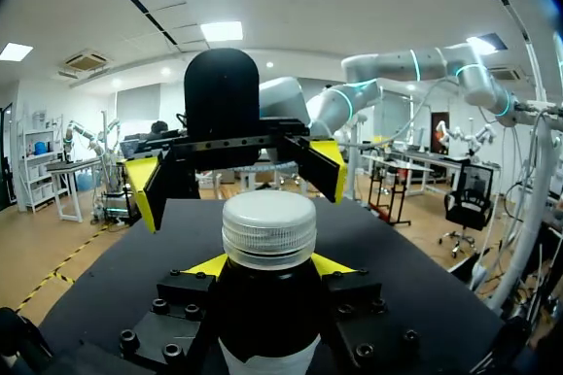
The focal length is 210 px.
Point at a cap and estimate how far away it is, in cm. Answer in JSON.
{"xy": [269, 225], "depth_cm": 7.7}
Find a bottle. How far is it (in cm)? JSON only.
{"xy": [269, 279], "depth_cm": 8.1}
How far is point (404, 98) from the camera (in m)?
3.90
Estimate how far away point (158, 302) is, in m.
0.06
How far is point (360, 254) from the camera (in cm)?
35.3
